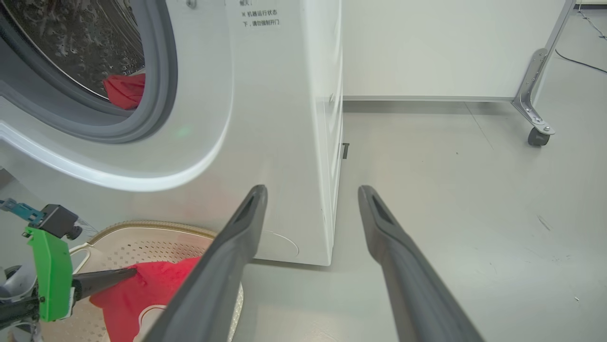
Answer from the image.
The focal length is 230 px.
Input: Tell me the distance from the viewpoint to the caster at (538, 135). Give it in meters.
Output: approximately 0.60 meters
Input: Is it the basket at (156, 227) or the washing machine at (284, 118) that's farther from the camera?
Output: the basket
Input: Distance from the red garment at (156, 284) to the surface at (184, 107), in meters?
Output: approximately 0.26 meters
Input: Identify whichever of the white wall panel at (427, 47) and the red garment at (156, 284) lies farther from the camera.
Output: the white wall panel
